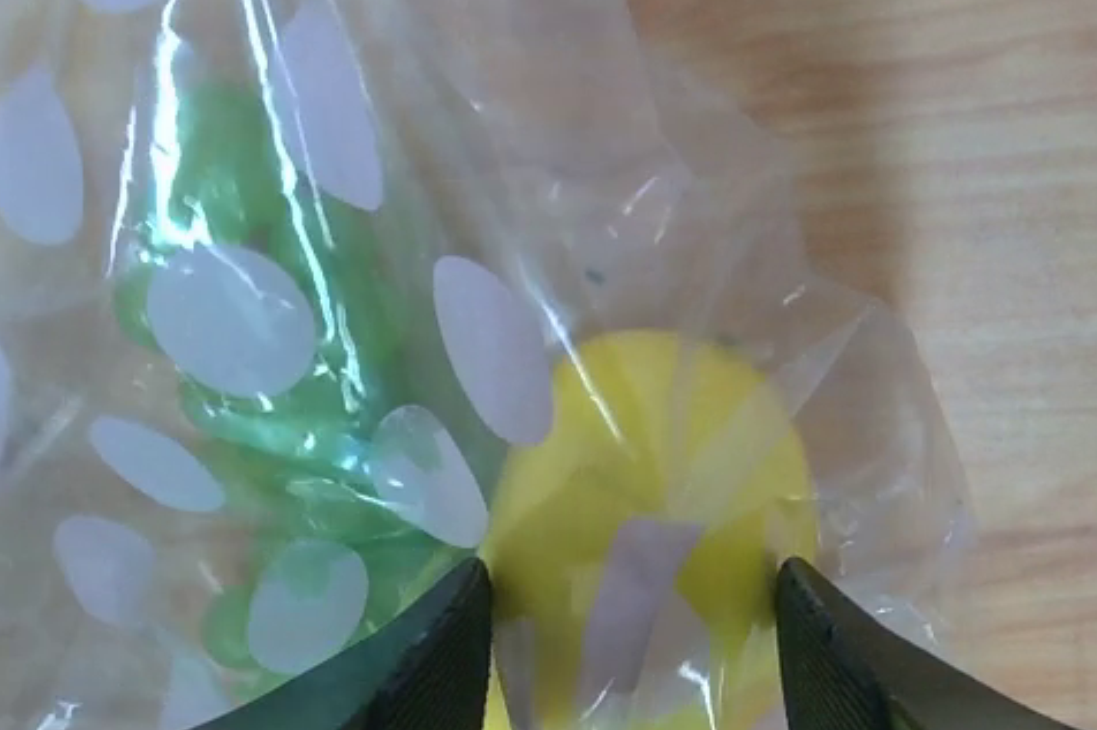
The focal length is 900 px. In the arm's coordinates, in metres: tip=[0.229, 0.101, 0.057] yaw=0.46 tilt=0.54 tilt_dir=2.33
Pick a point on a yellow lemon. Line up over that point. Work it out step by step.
Yellow lemon: pixel (671, 434)
Where the gripper would land: (638, 592)
Gap right in the image ≈ 0.005 m
Gap up in the image ≈ 0.026 m
Image right, in the arm's axes = (cos(yaw), sin(yaw)) = (cos(0.46), sin(0.46)) = (0.896, 0.444)
Image up, in the arm's axes = (-sin(yaw), cos(yaw)) = (-0.444, 0.896)
Move = gap right · image right + gap up · image up = 0.005 · (0.896, 0.444) + 0.026 · (-0.444, 0.896) = (-0.007, 0.026) m
Goal = tip + move = (0.229, 0.101) + (-0.007, 0.026) = (0.222, 0.127) m
Distance to move = √((-0.007)² + 0.026²) = 0.027 m
Lined up before the move (within 0.02 m)? 0.027 ≥ 0.02, so no
